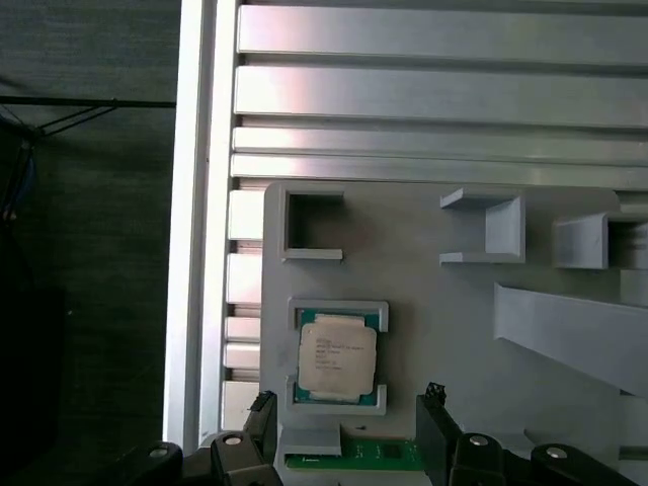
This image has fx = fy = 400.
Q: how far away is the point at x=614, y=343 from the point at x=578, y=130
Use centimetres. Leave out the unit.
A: 16.2
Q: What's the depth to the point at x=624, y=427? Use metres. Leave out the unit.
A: 0.245
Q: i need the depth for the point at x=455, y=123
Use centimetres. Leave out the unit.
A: 25.1
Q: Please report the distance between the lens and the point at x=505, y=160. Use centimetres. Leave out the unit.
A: 25.0
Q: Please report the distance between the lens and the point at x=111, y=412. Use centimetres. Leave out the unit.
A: 108.7
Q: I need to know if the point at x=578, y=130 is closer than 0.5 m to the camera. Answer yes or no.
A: yes
